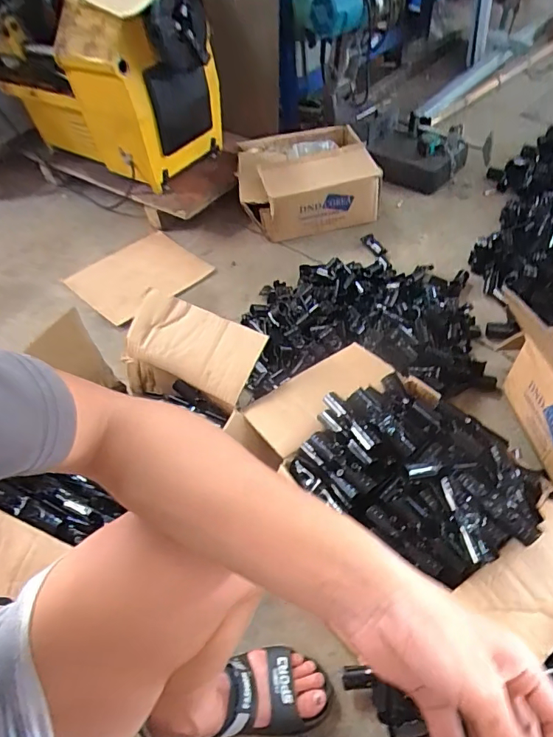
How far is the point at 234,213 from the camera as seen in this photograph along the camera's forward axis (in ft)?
4.789

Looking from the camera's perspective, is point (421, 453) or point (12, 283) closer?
point (421, 453)

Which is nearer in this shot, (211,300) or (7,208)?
(211,300)

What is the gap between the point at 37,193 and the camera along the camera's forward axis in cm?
176.8

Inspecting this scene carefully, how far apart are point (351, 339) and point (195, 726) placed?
2.289 feet

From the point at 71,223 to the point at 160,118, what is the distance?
0.464m

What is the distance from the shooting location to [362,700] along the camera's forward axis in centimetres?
58.1

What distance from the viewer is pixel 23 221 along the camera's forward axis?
1.607 meters

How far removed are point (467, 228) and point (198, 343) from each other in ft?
2.992

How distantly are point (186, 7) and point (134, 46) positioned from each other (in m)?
0.156

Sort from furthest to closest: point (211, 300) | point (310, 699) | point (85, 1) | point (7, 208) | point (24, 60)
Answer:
1. point (7, 208)
2. point (24, 60)
3. point (85, 1)
4. point (211, 300)
5. point (310, 699)

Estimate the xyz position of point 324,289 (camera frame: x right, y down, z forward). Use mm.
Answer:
(115, -169, 1080)

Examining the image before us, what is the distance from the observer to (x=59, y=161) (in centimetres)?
163.9

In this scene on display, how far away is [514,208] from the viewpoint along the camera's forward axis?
4.289 feet

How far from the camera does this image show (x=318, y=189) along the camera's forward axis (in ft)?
4.114

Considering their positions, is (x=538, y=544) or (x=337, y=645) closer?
(x=538, y=544)

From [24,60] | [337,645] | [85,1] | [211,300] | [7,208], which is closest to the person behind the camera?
[337,645]

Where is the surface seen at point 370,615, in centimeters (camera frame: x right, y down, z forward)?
(5.3, 14.0, 23.4)

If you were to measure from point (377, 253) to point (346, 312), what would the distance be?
35.9 cm

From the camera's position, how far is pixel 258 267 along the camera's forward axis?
128.8 centimetres

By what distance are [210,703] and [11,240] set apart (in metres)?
1.388

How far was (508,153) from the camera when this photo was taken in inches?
64.19

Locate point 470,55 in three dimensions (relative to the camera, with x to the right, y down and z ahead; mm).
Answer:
(754, -1164, 1908)
